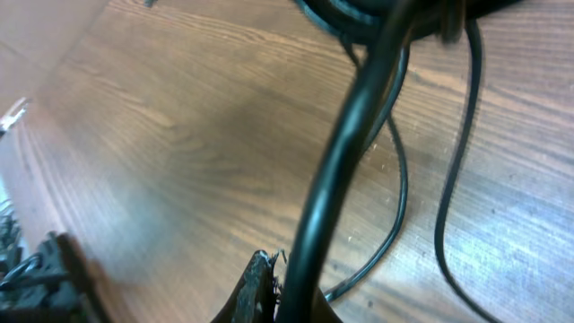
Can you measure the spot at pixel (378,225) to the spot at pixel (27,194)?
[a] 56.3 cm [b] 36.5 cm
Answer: a
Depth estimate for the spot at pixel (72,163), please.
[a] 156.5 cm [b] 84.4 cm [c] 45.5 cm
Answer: c
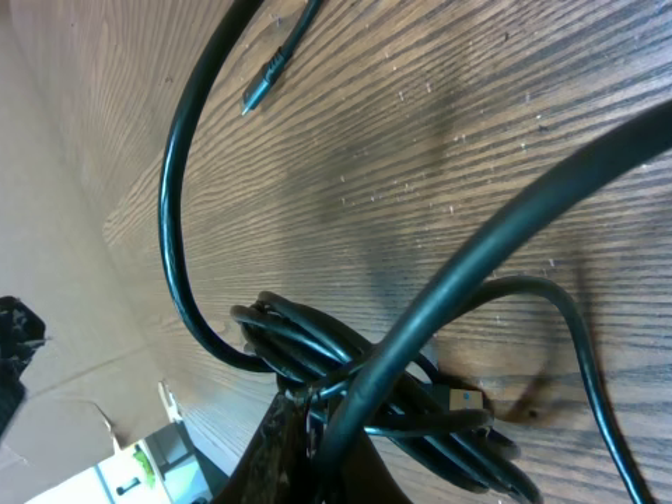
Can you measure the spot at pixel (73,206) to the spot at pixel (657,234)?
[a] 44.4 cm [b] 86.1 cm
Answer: b
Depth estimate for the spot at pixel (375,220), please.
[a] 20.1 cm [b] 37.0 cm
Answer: a
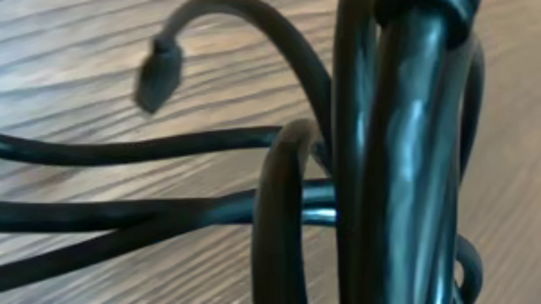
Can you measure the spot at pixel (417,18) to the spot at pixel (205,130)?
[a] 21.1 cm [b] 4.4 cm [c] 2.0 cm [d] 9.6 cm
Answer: a
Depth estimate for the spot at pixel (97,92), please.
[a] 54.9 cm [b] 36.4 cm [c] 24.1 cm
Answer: c
